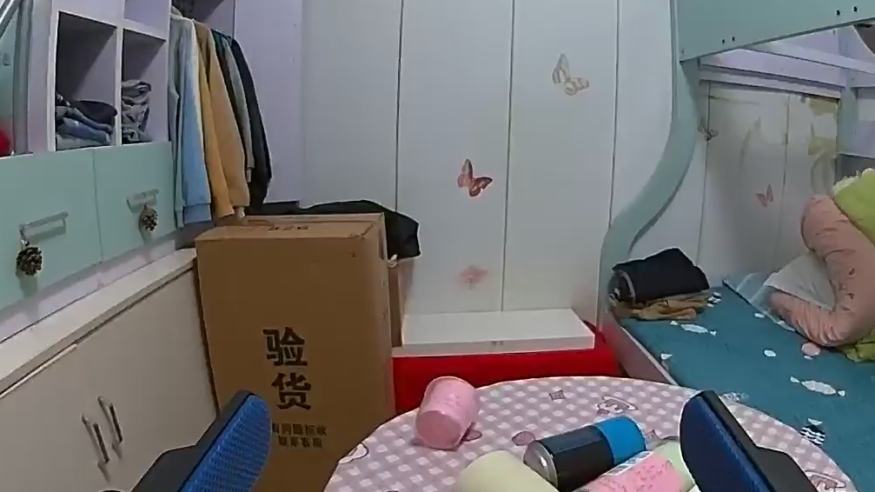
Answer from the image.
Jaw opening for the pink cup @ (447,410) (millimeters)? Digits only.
62

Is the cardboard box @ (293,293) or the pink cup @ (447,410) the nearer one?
pink cup

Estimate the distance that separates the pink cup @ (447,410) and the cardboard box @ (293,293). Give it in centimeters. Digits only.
72.1

